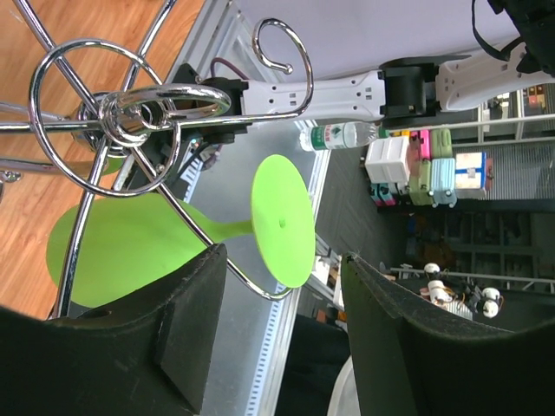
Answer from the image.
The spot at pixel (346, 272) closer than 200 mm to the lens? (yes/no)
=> Yes
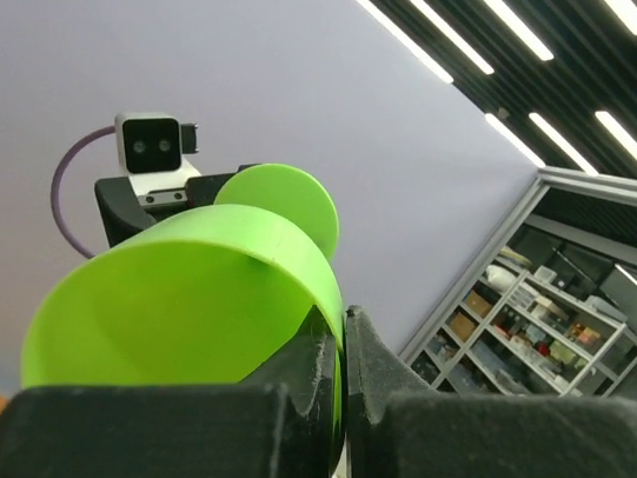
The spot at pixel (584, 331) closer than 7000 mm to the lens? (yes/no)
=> Yes
